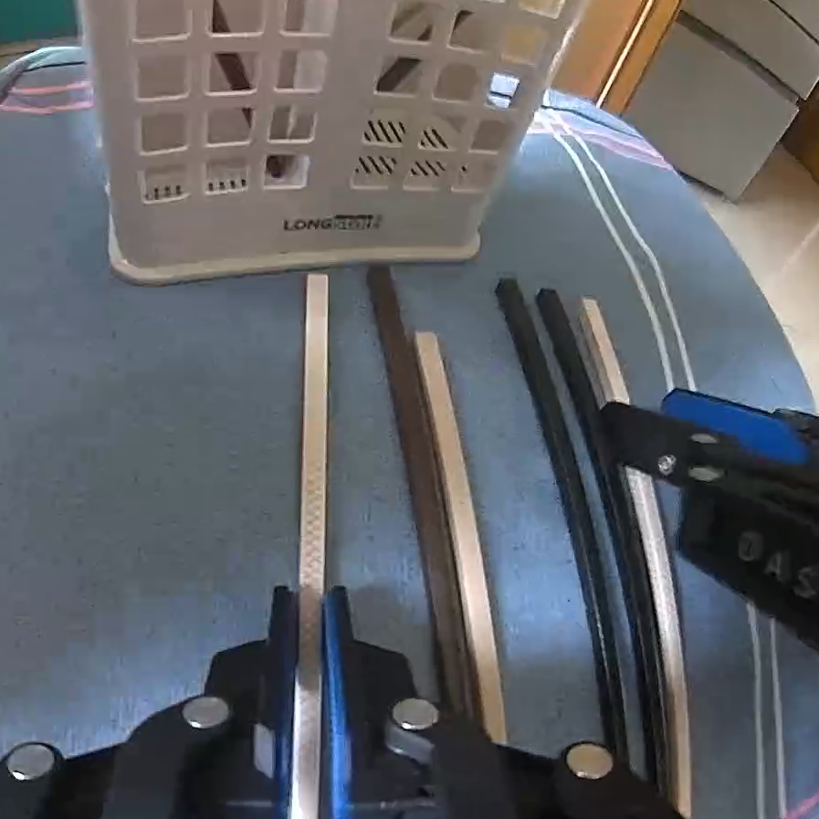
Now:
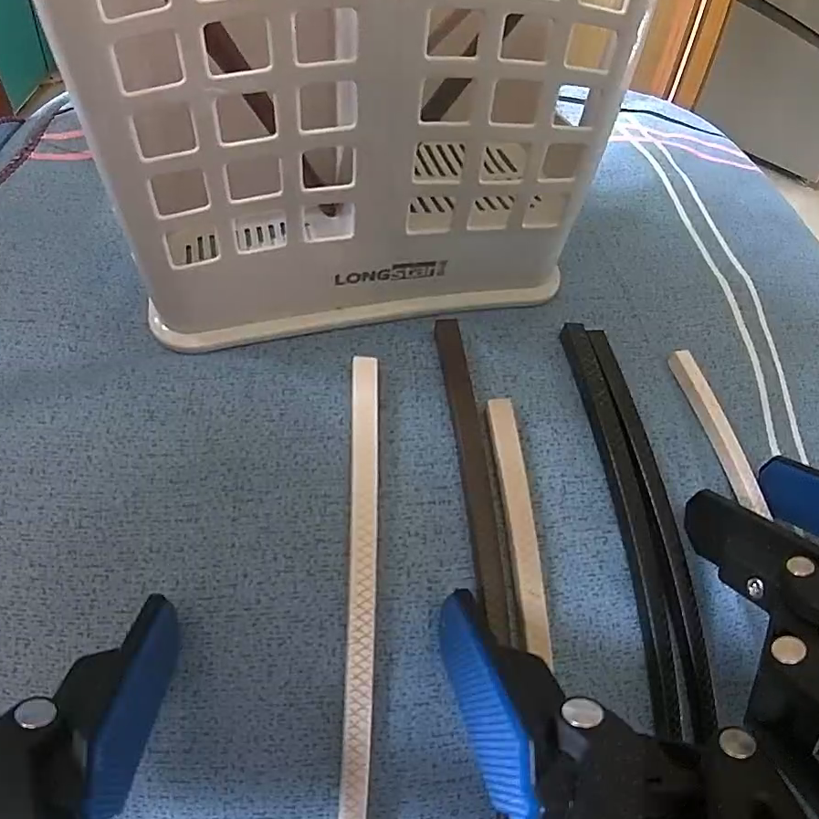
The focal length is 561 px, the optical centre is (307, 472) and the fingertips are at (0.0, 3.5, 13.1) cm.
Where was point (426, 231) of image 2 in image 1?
[368, 187]
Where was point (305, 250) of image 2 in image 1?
[261, 195]
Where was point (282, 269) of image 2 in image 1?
[239, 211]
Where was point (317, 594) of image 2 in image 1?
[267, 493]
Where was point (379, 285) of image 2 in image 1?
[321, 233]
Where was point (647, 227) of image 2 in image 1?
[562, 207]
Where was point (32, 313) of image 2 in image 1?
out of view
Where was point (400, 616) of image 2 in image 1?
[342, 511]
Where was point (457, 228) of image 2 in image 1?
[395, 187]
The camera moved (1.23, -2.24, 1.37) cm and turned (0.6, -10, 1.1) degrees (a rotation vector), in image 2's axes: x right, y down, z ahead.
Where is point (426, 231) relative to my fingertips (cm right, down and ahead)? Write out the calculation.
Same point in image 1: (368, 187)
Lens distortion: too large to triangulate
Depth by eye ≈ 14.2 cm
Right of the camera ≈ 3.3 cm
Down from the camera ≈ -6.6 cm
Offset = (right, down, depth) − fingertips = (3.3, -6.6, 14.2) − (0.0, 3.5, 13.1) = (3.3, -10.1, 1.1) cm
Between the fingers? no
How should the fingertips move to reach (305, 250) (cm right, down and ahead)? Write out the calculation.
Same point in image 1: (261, 195)
Lens distortion: too large to triangulate
Depth by eye ≈ 14.3 cm
Right of the camera ≈ -0.1 cm
Down from the camera ≈ -6.0 cm
Offset = (right, down, depth) − fingertips = (-0.1, -6.0, 14.3) − (0.0, 3.5, 13.1) = (-0.1, -9.5, 1.2) cm
Between the fingers? no
